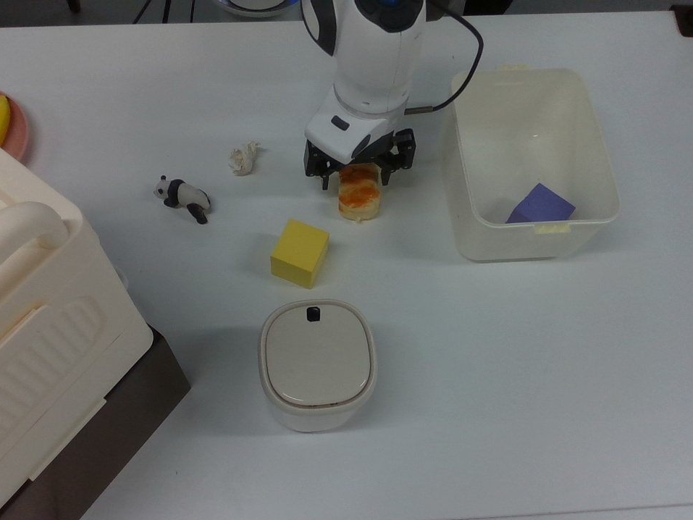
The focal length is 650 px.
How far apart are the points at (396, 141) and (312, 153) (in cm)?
11.2
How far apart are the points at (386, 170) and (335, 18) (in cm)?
28.1
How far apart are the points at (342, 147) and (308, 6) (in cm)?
15.4
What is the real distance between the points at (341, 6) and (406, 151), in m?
0.25
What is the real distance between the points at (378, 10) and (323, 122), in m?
0.15
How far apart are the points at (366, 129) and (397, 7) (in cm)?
14.6
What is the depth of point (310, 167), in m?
0.86
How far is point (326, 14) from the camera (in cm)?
67.0
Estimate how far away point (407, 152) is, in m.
0.85
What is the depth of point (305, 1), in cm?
70.2
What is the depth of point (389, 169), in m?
0.89
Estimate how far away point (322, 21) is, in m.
0.68
